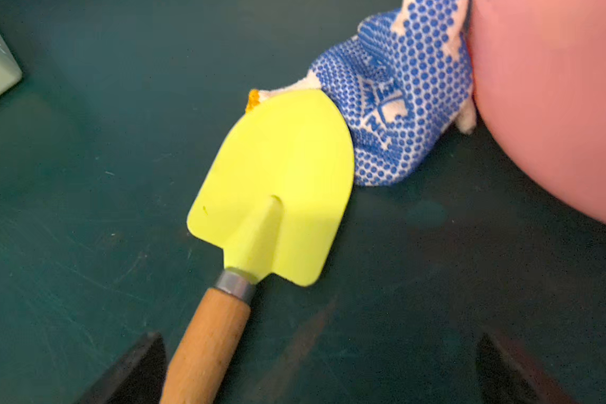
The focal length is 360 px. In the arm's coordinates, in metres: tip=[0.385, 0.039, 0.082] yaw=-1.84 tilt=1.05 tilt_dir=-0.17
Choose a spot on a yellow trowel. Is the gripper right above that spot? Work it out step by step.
Yellow trowel: at (271, 201)
Where the gripper would land: (345, 378)
Gap right in the image ≈ -0.031 m
Gap up in the image ≈ 0.072 m
Image right, in the arm's axes = (cos(yaw), sin(yaw)) = (cos(-1.84), sin(-1.84)) = (-0.266, -0.964)
Image up, in the arm's axes = (-sin(yaw), cos(yaw)) = (0.964, -0.266)
Move = gap right * image right + gap up * image up = -0.031 * (-0.266, -0.964) + 0.072 * (0.964, -0.266) = (0.078, 0.011) m
New position = tip + move = (0.385, 0.039) + (0.078, 0.011) = (0.463, 0.050) m
Distance to move = sqrt(0.078^2 + 0.011^2) = 0.079 m
Lined up (within 0.02 m)? 0.079 >= 0.02, so no
